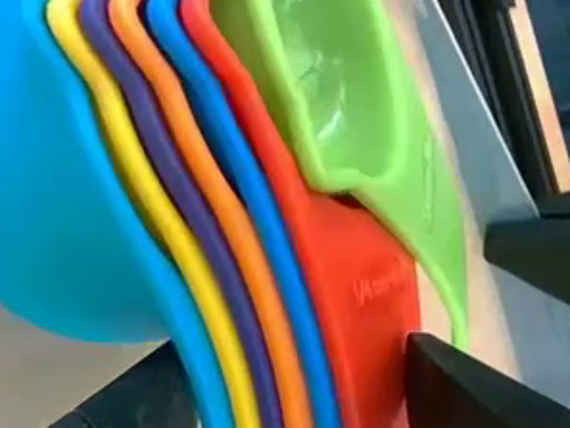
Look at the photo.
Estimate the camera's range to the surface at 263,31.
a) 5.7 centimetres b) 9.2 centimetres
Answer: b
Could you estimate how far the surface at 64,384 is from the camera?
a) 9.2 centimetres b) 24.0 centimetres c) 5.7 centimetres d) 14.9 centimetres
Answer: d
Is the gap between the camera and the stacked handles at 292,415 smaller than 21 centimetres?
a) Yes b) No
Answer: a
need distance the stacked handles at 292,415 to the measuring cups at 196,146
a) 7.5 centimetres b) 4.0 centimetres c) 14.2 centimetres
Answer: b
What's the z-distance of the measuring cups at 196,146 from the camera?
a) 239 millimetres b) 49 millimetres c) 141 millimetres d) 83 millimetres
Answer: d
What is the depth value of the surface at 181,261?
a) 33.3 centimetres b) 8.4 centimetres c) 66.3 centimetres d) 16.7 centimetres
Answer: b
